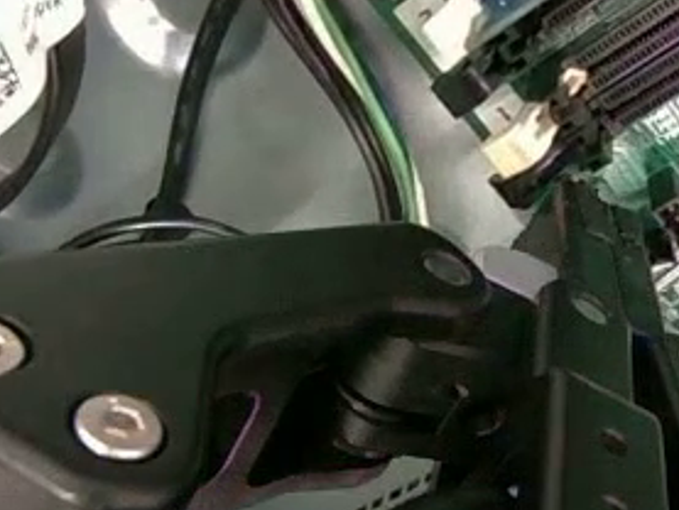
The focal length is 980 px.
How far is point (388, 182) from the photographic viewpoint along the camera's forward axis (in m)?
0.169

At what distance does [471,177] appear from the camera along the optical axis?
183 millimetres

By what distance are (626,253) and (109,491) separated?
0.097 m

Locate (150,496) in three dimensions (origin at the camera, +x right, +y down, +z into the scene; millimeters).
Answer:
(-14, 18, 73)

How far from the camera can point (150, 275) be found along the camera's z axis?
0.094 meters

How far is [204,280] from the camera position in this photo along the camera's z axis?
0.097 metres

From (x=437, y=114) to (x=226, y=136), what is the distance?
41 millimetres

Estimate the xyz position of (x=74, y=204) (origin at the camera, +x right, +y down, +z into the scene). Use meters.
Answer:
(-0.052, -0.010, 0.207)

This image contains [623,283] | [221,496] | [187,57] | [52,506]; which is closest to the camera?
[52,506]

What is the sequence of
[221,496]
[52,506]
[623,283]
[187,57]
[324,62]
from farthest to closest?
[187,57] → [324,62] → [623,283] → [221,496] → [52,506]

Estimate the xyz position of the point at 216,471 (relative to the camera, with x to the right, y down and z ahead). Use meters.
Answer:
(-0.012, 0.022, 0.102)

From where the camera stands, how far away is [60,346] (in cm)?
8.2

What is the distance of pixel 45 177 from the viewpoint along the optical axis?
0.205 metres

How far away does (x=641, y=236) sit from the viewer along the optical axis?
0.152 metres

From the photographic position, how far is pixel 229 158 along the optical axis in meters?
0.193

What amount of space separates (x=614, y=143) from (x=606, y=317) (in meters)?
0.053

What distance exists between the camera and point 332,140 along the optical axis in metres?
0.187

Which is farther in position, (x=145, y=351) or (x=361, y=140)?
(x=361, y=140)

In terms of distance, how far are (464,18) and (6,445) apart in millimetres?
89

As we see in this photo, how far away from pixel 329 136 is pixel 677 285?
0.070 m

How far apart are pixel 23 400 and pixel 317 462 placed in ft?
0.141

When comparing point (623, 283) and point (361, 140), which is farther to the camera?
point (361, 140)

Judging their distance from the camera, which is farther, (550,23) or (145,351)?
(550,23)
